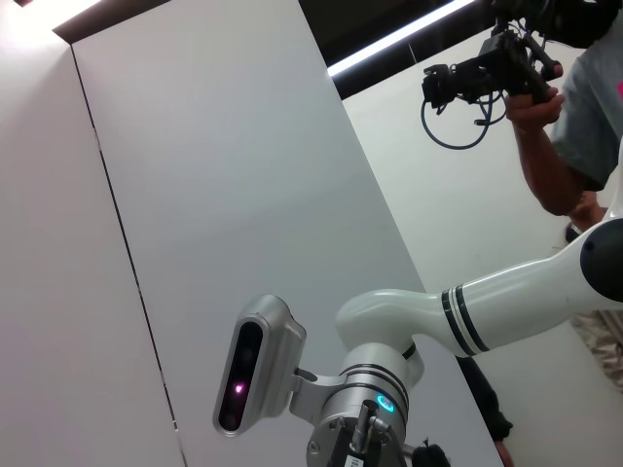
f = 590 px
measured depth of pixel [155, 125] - 102.0 centimeters
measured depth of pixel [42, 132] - 89.8 centimeters
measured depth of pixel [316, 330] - 85.9 centimeters
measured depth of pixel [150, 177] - 99.2 centimeters
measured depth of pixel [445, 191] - 284.5 centimeters
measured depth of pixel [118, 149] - 102.0 centimeters
